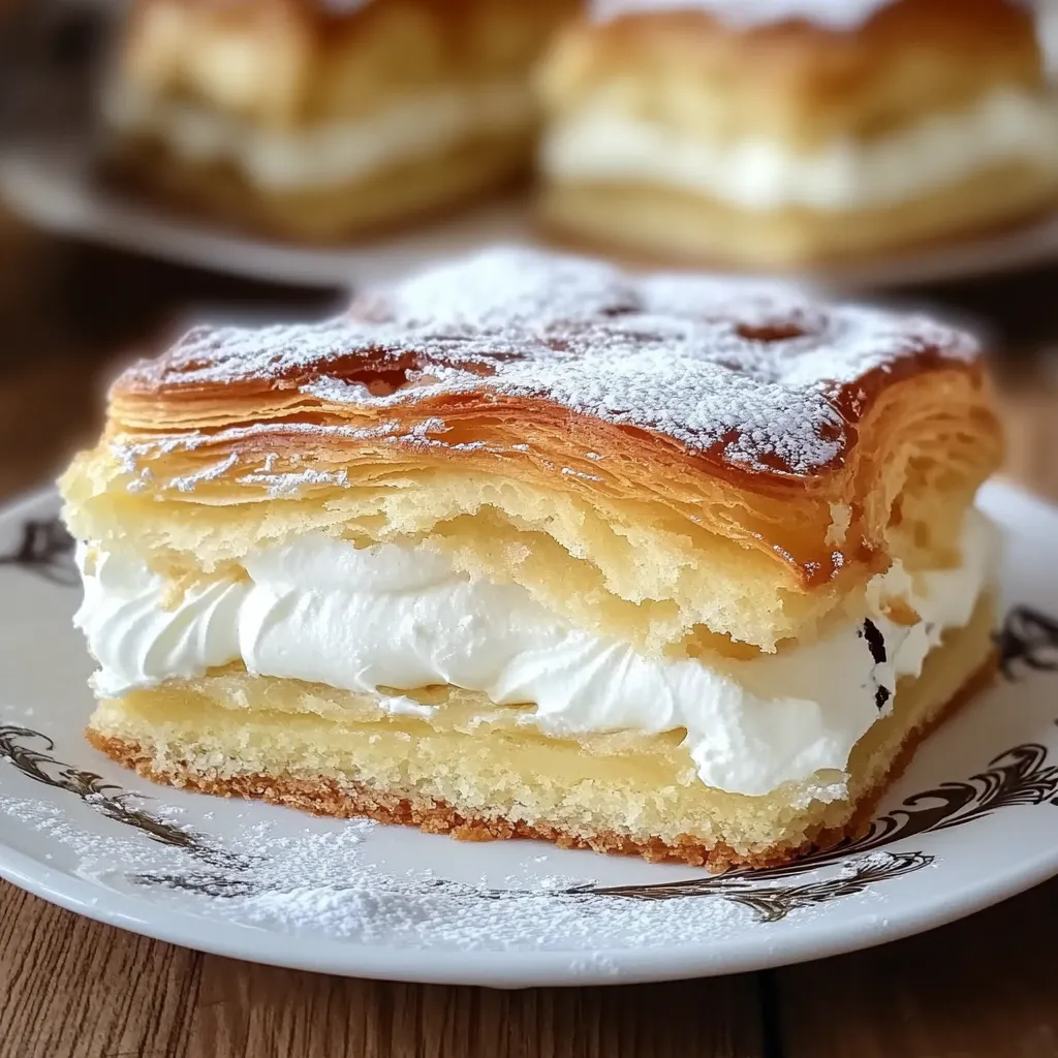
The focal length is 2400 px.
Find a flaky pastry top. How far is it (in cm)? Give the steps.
Position in the image: (564, 438)
Endpoints: (106, 432), (996, 450)
Size in pixels = √((996 − 106)² + (450 − 432)²) = 890 px
Physical size ≈ 9.3 cm
Distance = focal length × physical size / size in pixels = 2400 × 9.3 / 890 = 25.1 cm
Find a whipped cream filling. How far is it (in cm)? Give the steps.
Position in the image: (525, 652)
Endpoints: (81, 608), (919, 671)
Size in pixels = √((919 − 81)² + (671 − 608)²) = 840 px
Physical size ≈ 8.9 cm
Distance = focal length × physical size / size in pixels = 2400 × 8.9 / 840 = 25.4 cm
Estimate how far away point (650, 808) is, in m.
0.247
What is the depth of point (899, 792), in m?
0.253
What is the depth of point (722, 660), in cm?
24.3
